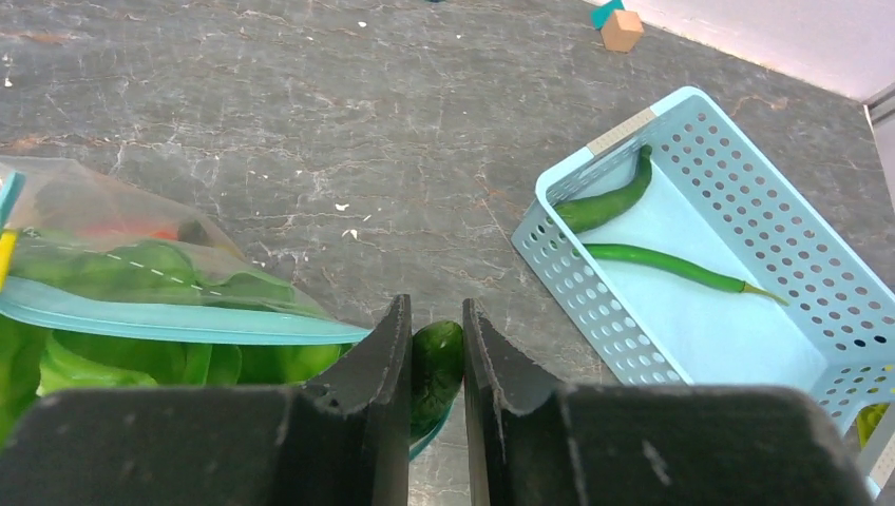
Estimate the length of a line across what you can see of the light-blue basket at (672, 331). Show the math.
Real size ≈ 29.6 cm
Edge pixels: (582, 149), (844, 431)
Size in the image = √((844 − 582)² + (431 − 149)²) = 385 px
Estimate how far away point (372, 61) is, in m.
0.432
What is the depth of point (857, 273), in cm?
36.7
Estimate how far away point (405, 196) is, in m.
0.387
